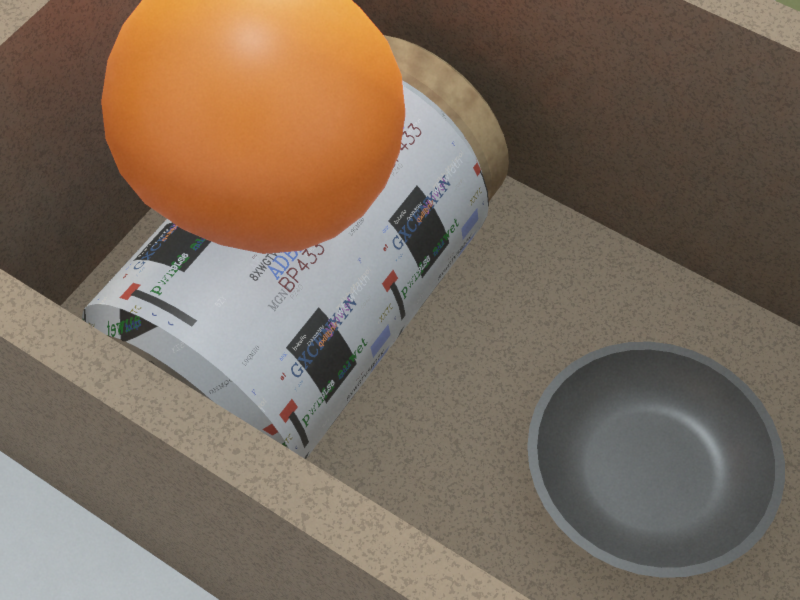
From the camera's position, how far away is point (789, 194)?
38.5 cm

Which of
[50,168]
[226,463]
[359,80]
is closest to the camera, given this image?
[226,463]

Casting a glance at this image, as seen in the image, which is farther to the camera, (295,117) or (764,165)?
(764,165)

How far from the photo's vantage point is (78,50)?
1.224ft

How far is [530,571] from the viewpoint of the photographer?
386 mm

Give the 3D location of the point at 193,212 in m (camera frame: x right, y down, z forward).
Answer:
(-0.051, -0.022, 0.307)

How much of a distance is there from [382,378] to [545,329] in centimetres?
5.9

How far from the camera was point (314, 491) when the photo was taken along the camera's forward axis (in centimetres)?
27.5

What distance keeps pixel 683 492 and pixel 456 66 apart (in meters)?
0.163

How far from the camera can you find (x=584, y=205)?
1.478 ft

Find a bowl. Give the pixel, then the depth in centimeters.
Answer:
(656,459), 40.1 centimeters

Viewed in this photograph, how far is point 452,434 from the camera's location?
41.0 cm

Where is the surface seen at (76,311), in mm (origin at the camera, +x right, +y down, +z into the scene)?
(-112, 4, 434)

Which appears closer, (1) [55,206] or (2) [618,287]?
(1) [55,206]

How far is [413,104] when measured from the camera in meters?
0.382

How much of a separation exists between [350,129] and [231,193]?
0.106 ft

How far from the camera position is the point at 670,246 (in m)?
0.439

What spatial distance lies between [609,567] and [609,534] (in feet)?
0.034
